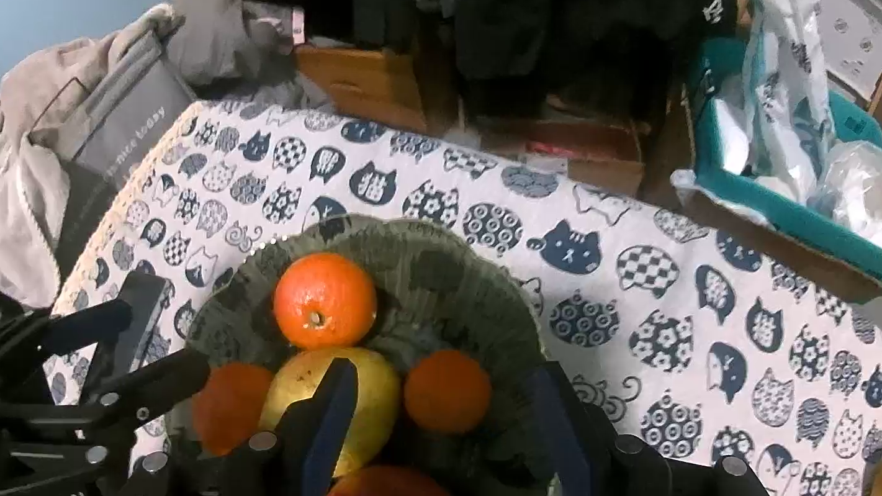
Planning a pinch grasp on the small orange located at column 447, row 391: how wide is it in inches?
approx. 1.7 inches

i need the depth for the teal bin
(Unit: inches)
approx. 12.7 inches

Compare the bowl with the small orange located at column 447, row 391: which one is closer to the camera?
the small orange

